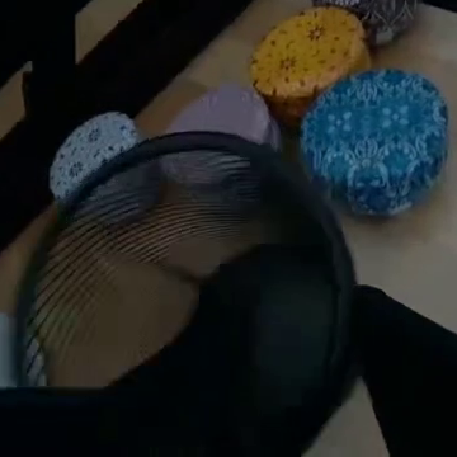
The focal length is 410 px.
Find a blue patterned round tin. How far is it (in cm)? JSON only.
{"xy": [377, 119], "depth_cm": 17.3}
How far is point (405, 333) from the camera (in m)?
0.076
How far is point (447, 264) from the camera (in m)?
0.179
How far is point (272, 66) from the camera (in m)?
0.217
